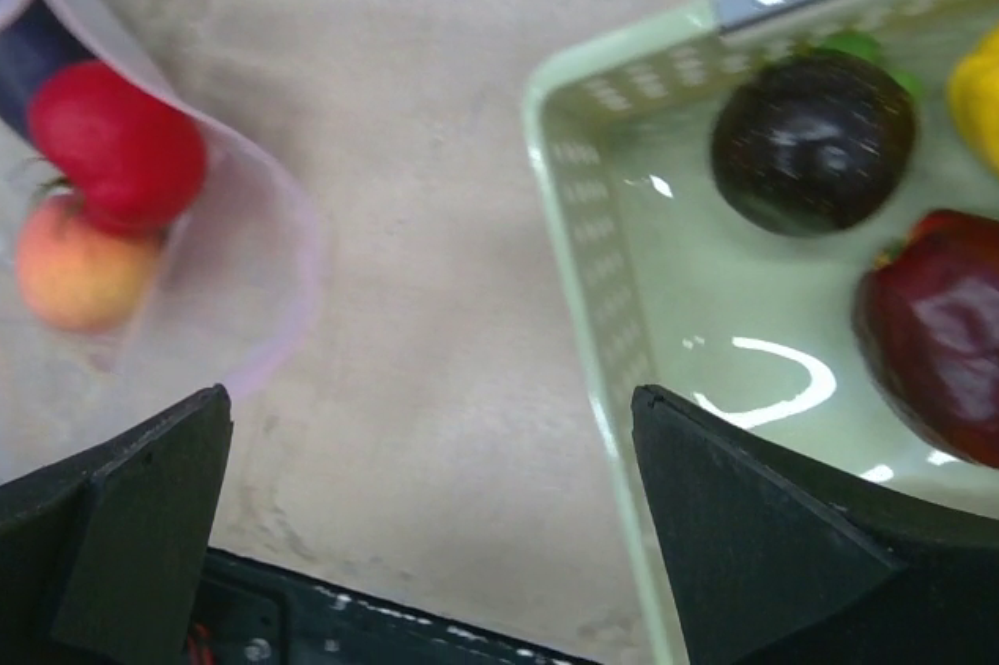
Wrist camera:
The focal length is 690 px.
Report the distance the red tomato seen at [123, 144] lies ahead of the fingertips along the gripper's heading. 0.171 m
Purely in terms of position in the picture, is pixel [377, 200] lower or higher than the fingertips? higher
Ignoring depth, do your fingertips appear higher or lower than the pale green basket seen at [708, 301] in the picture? lower
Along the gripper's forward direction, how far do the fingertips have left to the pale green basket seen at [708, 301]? 0.115 m
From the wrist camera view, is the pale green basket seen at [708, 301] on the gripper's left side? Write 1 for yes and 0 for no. 0
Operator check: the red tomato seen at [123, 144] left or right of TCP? left
